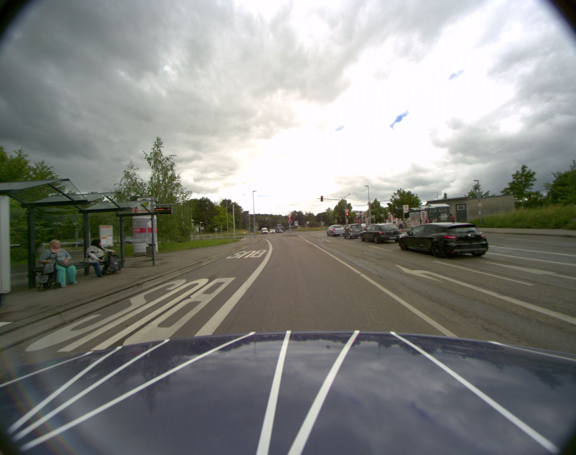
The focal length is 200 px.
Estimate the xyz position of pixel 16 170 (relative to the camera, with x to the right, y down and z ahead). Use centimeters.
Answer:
(-2719, -592, 2019)

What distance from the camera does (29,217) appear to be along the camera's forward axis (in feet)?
18.5

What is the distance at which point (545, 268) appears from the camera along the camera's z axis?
625 cm

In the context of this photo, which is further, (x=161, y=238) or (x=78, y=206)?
(x=161, y=238)

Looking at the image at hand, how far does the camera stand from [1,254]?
4.13m

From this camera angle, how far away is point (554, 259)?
7.24 m

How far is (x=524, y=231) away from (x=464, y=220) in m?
13.2

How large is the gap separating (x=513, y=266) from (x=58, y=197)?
543 inches

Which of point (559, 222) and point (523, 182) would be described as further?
point (523, 182)

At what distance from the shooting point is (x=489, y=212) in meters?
25.3

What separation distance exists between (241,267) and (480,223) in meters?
25.7

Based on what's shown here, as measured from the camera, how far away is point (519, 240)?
12.1 meters

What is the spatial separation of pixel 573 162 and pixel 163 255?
37636 millimetres

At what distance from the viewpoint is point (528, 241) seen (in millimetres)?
11365

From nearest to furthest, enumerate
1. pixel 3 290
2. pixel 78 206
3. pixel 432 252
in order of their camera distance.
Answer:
pixel 3 290 < pixel 78 206 < pixel 432 252

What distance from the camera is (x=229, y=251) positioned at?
1543 cm

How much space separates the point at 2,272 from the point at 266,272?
631cm

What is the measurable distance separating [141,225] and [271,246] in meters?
10.3

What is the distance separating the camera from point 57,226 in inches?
883

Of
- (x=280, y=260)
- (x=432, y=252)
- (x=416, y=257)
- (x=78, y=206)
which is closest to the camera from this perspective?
(x=78, y=206)

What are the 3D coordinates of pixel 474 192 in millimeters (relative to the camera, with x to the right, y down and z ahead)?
(36830, -7448, 40252)

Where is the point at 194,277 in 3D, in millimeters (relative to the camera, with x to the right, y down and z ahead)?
(-3627, 1810, 7718)
